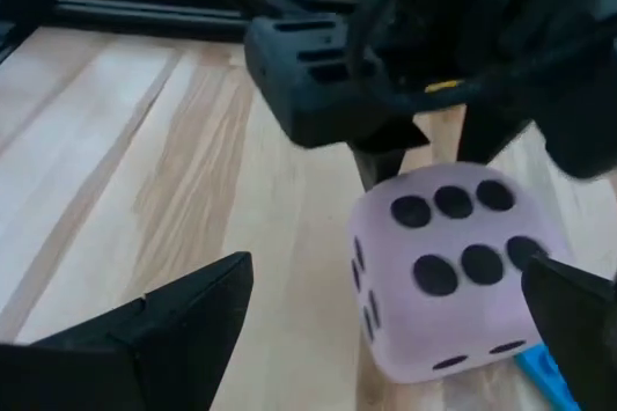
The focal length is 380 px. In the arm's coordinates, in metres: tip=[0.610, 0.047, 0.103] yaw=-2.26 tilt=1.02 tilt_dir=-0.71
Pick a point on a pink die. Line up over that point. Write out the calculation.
Pink die: at (450, 227)
Spot straight below the gripper: (381, 317)
Error right in the image: about 0.028 m
Error up in the image: about 0.034 m
Image right, in the arm's axes = (cos(yaw), sin(yaw)) = (cos(-2.26), sin(-2.26)) = (-0.636, -0.772)
Image up, in the arm's axes = (-sin(yaw), cos(yaw)) = (0.772, -0.636)
Move = error right * image right + error up * image up = 0.028 * (-0.636, -0.772) + 0.034 * (0.772, -0.636) = (0.008, -0.043) m
Goal = tip + move = (0.610, 0.047) + (0.008, -0.043) = (0.618, 0.004) m
Length of the move = sqrt(0.008^2 + (-0.043)^2) = 0.044 m
Lined up before the move (within 0.02 m)? 0.044 >= 0.02, so no
